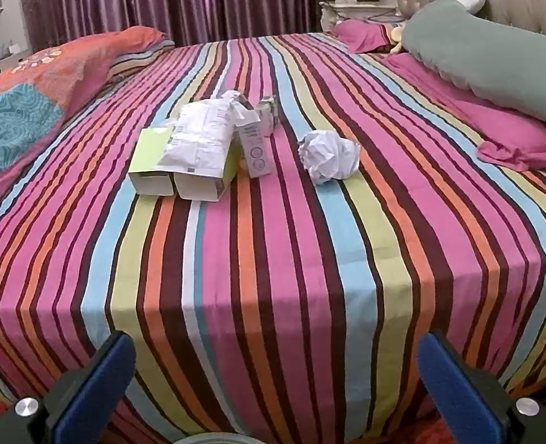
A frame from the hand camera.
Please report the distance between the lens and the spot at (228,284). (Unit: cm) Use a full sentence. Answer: In camera coordinates, the spot at (228,284) has a depth of 33 centimeters.
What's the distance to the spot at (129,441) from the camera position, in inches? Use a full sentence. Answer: From where the picture was taken, the spot at (129,441) is about 18 inches away.
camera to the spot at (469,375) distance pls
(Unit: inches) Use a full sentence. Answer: The range from the camera to the spot at (469,375) is 3 inches.
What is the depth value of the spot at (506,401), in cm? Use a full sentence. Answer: The camera is separated from the spot at (506,401) by 6 centimeters.
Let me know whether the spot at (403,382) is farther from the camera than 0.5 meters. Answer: No
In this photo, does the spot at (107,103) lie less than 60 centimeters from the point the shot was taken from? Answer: No
